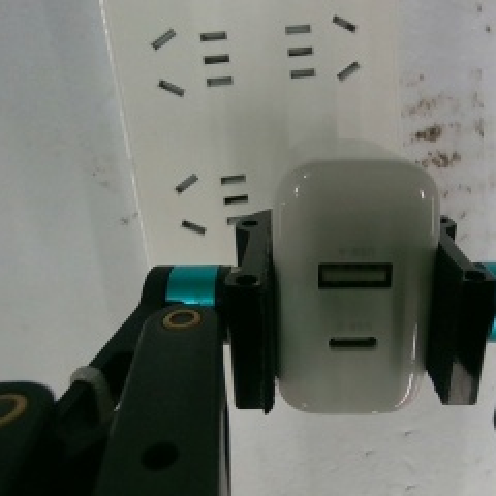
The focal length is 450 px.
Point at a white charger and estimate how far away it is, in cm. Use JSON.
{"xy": [356, 218], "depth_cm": 8.7}
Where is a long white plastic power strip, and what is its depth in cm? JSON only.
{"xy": [251, 77], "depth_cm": 13.5}
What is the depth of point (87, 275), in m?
0.168
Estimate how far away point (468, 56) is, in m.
0.170
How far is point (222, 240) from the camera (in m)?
0.143
